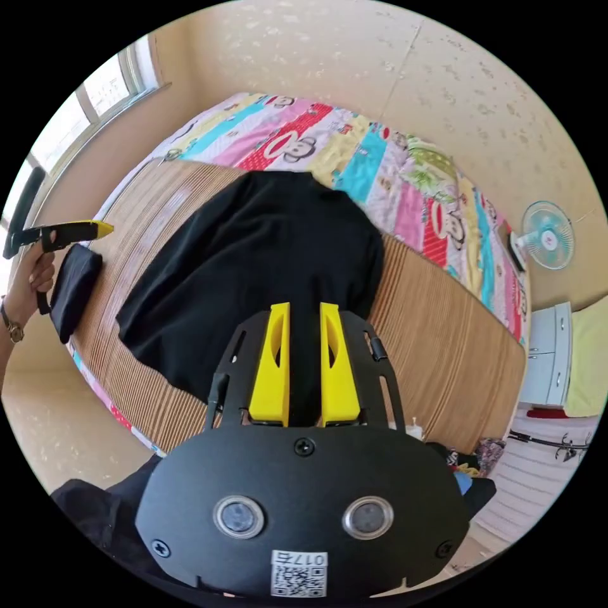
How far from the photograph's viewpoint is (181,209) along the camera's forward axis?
1.627ft

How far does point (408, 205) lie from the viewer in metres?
0.59

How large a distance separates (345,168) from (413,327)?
26.40 inches

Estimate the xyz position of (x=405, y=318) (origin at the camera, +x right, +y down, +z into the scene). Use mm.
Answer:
(322, 26, 492)

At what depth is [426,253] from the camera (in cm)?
54.6

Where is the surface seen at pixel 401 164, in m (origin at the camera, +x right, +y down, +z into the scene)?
(0.524, -0.758, 0.645)

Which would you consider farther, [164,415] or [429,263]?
[429,263]

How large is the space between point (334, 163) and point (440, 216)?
1.740ft

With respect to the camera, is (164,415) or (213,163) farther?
(213,163)

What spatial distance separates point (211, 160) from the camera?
550 mm

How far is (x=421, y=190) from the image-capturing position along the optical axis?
2.023 ft

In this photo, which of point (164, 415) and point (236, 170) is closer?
point (164, 415)

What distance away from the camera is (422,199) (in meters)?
0.61

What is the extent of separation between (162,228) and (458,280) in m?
1.13

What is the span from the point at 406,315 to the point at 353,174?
0.59 metres

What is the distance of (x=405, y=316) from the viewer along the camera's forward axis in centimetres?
49.3

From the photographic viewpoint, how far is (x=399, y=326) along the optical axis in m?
0.49

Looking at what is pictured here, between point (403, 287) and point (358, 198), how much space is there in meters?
0.36

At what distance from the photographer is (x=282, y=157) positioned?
572 mm

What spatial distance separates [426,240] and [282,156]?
67.4 centimetres

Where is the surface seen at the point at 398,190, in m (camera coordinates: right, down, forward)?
(0.427, -0.522, 0.604)
